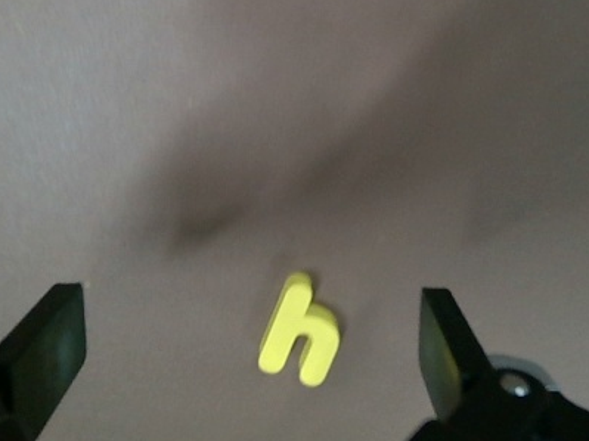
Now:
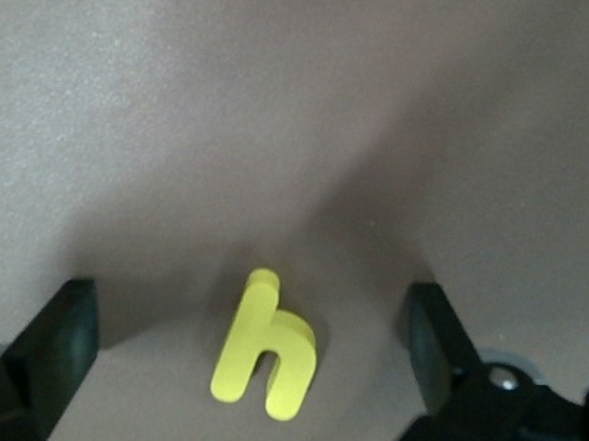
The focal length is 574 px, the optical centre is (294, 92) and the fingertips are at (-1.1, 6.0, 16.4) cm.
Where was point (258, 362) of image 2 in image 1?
[294, 343]
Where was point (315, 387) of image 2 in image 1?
[337, 361]
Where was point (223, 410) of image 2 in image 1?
[267, 379]
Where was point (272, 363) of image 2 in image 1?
[304, 344]
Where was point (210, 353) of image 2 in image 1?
[255, 335]
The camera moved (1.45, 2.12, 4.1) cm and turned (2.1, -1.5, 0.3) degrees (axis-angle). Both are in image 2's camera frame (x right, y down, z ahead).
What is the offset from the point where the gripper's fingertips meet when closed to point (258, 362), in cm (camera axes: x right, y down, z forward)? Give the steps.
Match in image 1: (294, 343)
Lens distortion: small
With the camera's turn undone = (294, 343) rotated by (-2.1, 1.5, -0.3) degrees = (311, 369)
Parallax in x = 311 - 258 = 53 px
Pixels from centre = 311 - 294 = 17 px
Depth = (focal length · move right - pixels from centre · move ahead) / parallax = (574 · 1.45 - 17 · 4.1) / 53 = (832.3 - 69.7) / 53 = 762.6 / 53 = 14.4 cm
Right of the camera = (x - centre x) · depth / focal length = (258 - 294) · 14.4 / 574 = -0.9 cm
Down from the camera = (y - centre y) · depth / focal length = (362 - 92) · 14.4 / 574 = 6.8 cm
Offset = (right, down, depth) - fingertips = (-0.9, 6.8, 14.4) - (-1.1, 6.0, 16.4) = (0.2, 0.8, -2.0) cm
Would closing now pinch that exact spot? yes
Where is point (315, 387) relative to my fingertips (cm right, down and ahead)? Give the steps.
Match in image 1: (337, 361)
Lens distortion: small
With the camera's turn undone = (337, 361) rotated by (-2.1, 1.5, -0.3) degrees = (355, 388)
Parallax in x = 355 - 315 = 40 px
Pixels from centre = 355 - 294 = 61 px
Depth = (focal length · move right - pixels from centre · move ahead) / parallax = (574 · 1.45 - 61 · 4.1) / 40 = (832.3 - 250.1) / 40 = 582.2 / 40 = 14.6 cm
Right of the camera = (x - centre x) · depth / focal length = (315 - 294) · 14.6 / 574 = 0.5 cm
Down from the camera = (y - centre y) · depth / focal length = (387 - 92) · 14.6 / 574 = 7.5 cm
Offset = (right, down, depth) - fingertips = (0.5, 7.5, 14.6) - (-1.1, 6.0, 16.4) = (1.6, 1.5, -1.8) cm
Would closing now pinch that exact spot? maybe
